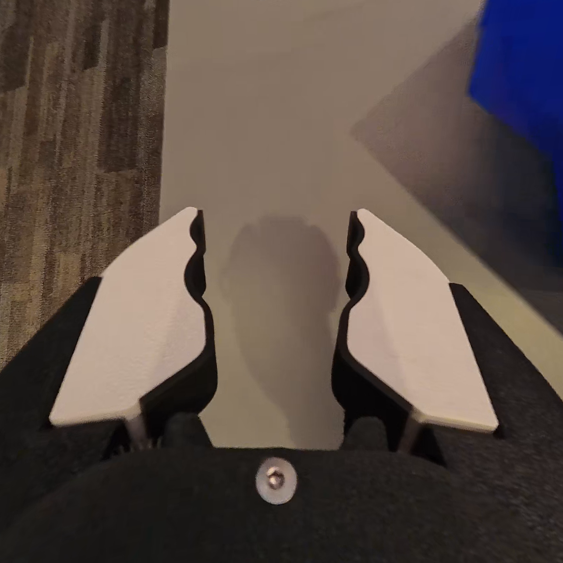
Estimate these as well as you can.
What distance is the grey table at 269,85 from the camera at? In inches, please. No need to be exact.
15 inches
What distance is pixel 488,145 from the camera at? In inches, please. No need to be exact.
12 inches
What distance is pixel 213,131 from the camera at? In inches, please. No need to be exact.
16 inches
